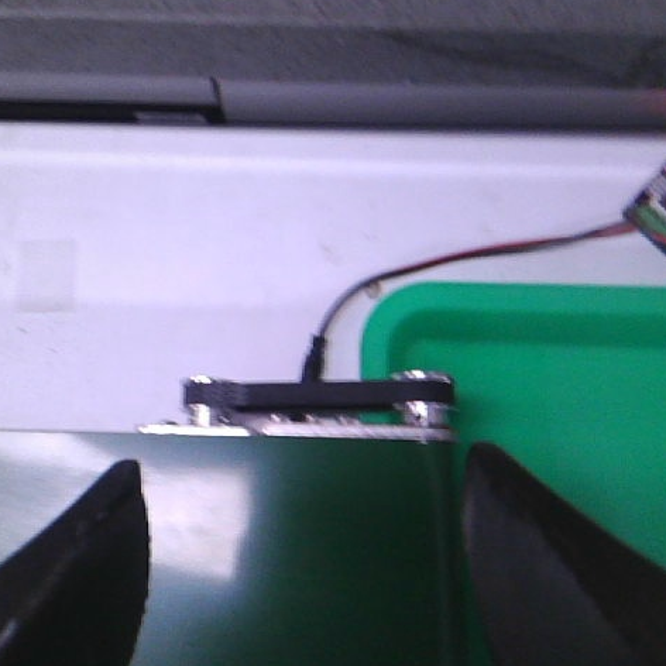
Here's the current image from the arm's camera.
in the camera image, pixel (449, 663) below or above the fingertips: below
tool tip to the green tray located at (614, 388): 0.274 m
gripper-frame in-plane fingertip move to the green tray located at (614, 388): 0.151 m right, then 0.084 m down
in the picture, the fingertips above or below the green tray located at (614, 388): below
